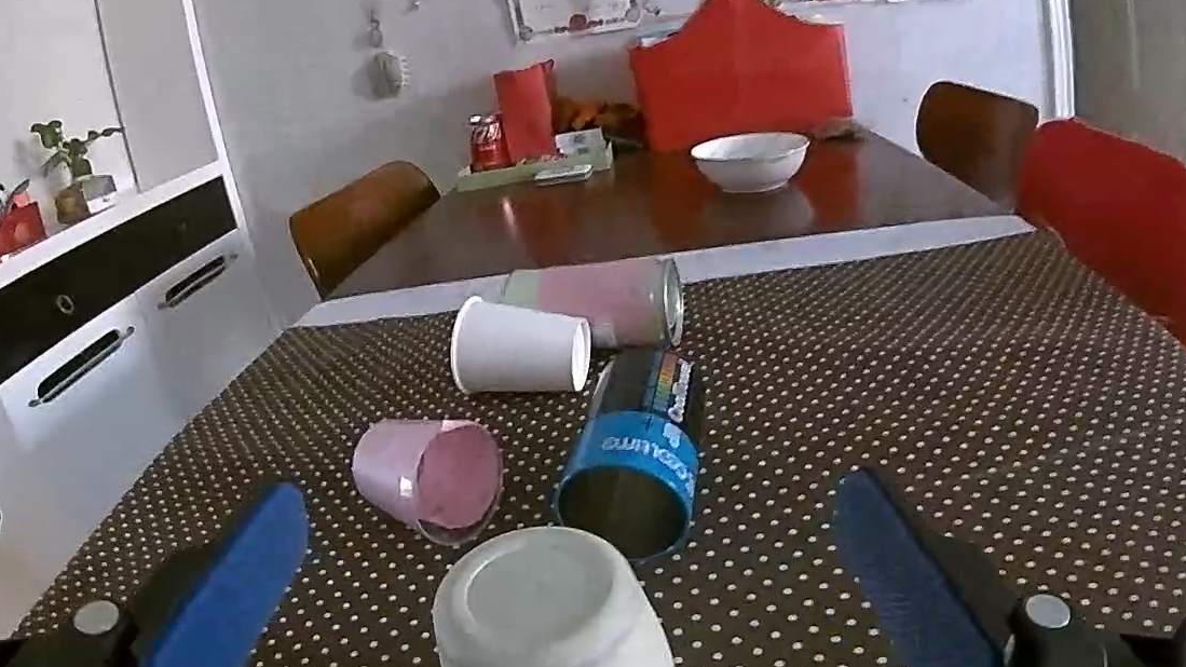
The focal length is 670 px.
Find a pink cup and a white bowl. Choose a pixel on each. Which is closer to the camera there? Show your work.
Pink cup: pixel (433, 476), depth ≈ 34.2 cm
White bowl: pixel (768, 168), depth ≈ 87.3 cm
Compare the depths: 34.2 < 87.3
Answer: pink cup
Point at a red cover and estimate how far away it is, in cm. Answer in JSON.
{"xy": [744, 67], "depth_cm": 118.3}
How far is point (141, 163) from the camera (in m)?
1.616
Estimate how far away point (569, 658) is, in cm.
15.8
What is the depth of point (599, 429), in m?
0.329
